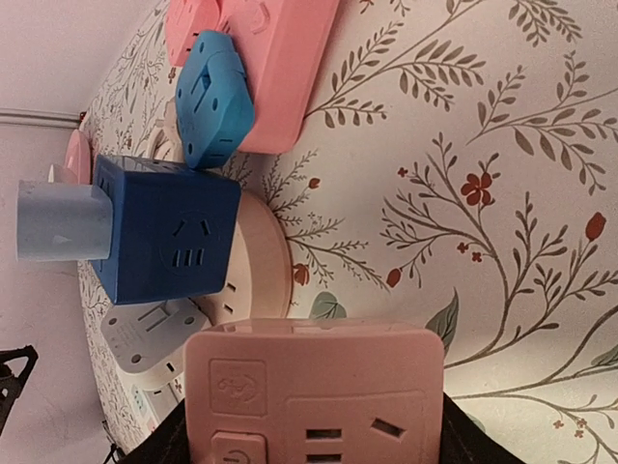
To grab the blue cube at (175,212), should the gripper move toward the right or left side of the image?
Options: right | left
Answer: left
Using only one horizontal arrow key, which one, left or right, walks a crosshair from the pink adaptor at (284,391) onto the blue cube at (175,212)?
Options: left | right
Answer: left
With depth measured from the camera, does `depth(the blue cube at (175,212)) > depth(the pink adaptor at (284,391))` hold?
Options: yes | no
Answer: yes
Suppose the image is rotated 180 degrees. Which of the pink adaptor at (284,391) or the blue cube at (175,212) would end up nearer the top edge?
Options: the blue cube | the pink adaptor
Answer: the pink adaptor
